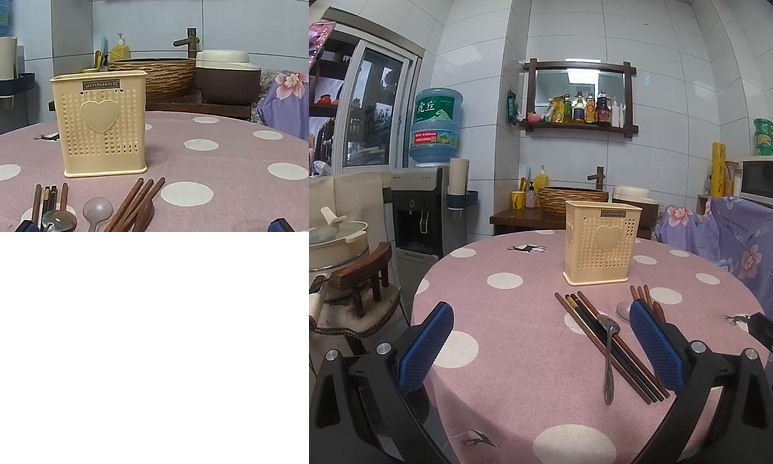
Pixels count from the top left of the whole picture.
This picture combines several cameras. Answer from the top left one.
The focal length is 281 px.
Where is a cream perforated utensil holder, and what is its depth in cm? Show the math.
Location: (100, 133)
Opposite edges: (58, 126), (144, 121)
Size in the image = sqrt((144 - 58)**2 + (126 - 121)**2) = 86 px
Actual size ~ 12.9 cm
Distance = focal length * actual size / size in the image = 281 * 12.9 / 86 = 42.1 cm
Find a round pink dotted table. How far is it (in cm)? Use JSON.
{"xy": [243, 212], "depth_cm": 32.3}
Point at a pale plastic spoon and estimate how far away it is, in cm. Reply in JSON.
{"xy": [94, 217], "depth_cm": 31.1}
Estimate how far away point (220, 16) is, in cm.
126.6
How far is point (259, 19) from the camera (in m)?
1.225
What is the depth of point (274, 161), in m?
0.468
